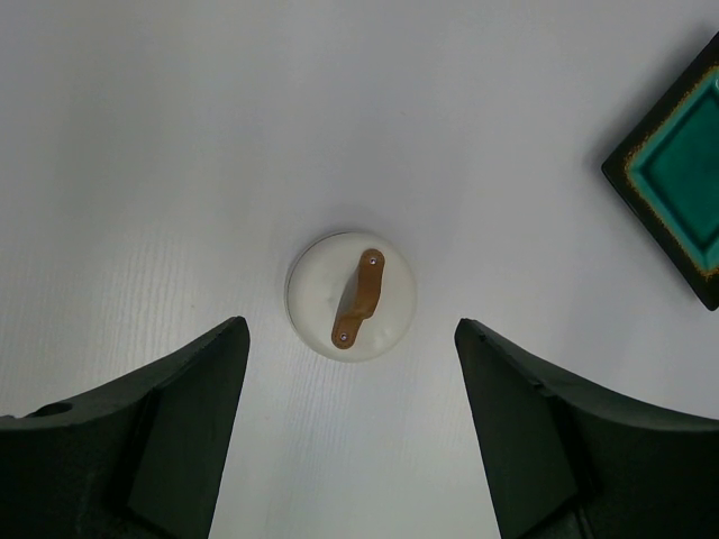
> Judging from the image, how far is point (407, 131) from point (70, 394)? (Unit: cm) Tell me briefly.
roughly 33.5 cm
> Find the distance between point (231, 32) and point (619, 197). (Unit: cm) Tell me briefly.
Straight line: 38.3 cm.
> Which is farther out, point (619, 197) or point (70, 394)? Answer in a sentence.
The farther one is point (619, 197).
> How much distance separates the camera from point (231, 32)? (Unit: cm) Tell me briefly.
Close to 33.2 cm.
